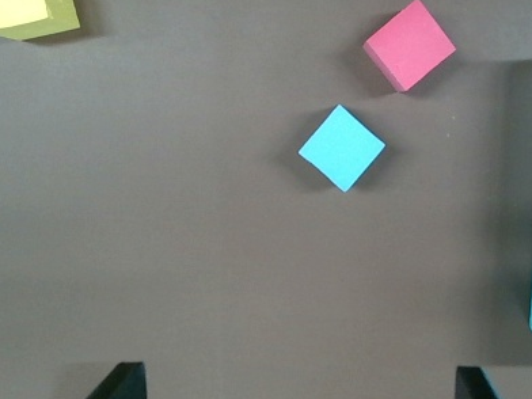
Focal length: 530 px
I'd like to know the width of the blue block at pixel x=341, y=149.
I'd put it at 5.6 cm.

depth from camera for the blue block at pixel x=341, y=149
Its depth is about 49.1 cm.

